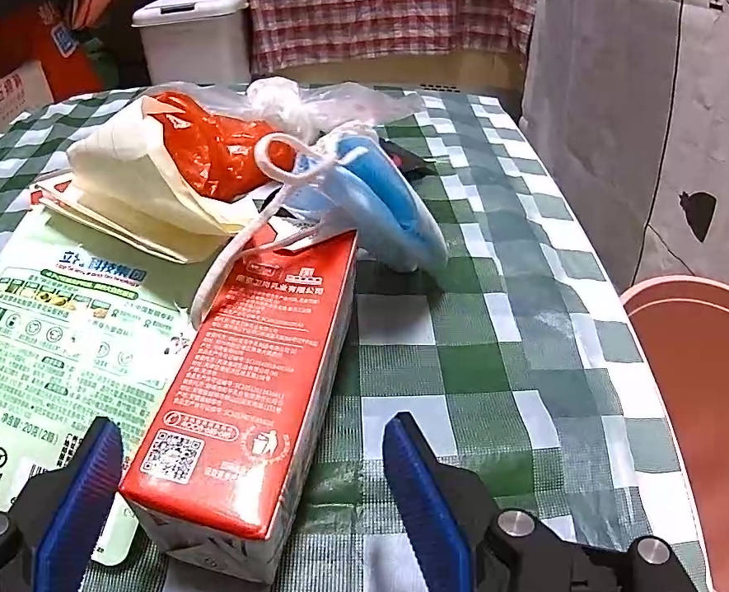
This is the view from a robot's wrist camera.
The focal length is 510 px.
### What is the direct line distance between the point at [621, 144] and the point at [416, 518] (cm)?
Somewhere around 73.9cm.

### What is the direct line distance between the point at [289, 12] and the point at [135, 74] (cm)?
Somewhere around 36.5cm.

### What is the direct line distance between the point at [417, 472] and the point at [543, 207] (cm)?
Somewhere around 25.4cm.

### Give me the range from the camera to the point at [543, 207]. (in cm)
Looks like 30.9cm.

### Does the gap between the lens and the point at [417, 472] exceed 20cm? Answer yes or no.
no

